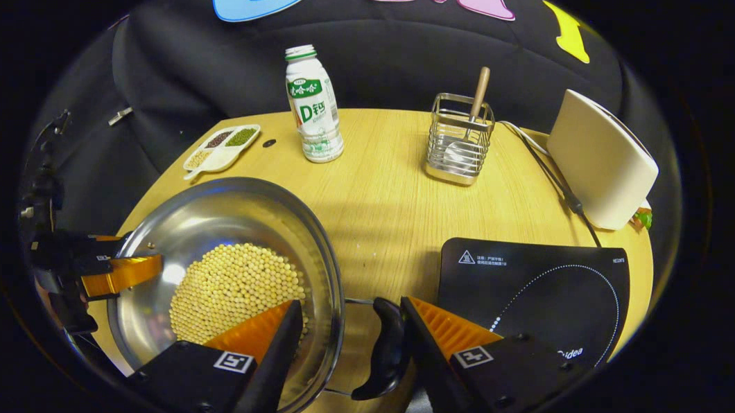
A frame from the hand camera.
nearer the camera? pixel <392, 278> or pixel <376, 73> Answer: Pixel <392, 278>
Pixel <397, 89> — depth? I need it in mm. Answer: About 506 millimeters
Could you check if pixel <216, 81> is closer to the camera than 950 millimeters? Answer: Yes
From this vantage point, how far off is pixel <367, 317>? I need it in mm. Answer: About 178 millimeters
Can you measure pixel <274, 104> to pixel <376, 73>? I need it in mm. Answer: About 329 millimeters
